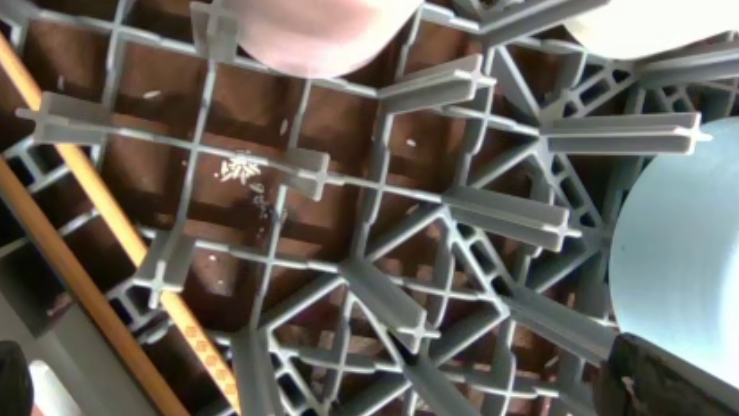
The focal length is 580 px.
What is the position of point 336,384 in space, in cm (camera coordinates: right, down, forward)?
(-1.4, 7.3, 24.5)

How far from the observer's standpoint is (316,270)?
0.241m

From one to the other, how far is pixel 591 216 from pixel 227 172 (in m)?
0.165

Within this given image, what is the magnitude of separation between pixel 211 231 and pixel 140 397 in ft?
0.233

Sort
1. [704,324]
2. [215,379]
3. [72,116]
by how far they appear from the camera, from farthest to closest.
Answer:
[215,379] → [704,324] → [72,116]

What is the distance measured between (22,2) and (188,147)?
7.8 cm

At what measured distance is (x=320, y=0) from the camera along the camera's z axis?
0.477 feet

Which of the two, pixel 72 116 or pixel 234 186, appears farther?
pixel 234 186

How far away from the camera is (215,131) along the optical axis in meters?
0.240

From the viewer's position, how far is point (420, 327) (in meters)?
0.171

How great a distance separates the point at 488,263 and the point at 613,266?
50mm

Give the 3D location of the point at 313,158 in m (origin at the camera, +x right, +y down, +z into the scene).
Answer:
(-0.020, -0.017, 0.197)

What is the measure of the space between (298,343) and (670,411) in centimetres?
19.0

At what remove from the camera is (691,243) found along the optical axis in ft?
0.701

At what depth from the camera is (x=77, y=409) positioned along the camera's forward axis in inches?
6.89

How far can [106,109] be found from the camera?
0.211 m

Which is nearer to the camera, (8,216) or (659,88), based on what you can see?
(8,216)

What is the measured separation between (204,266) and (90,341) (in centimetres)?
5.6

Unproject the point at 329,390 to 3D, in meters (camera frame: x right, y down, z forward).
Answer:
(-0.018, 0.076, 0.247)

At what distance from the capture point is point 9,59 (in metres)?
0.197

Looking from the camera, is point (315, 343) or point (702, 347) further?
point (315, 343)

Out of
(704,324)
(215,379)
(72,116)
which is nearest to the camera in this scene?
(72,116)

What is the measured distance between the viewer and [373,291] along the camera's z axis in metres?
0.205
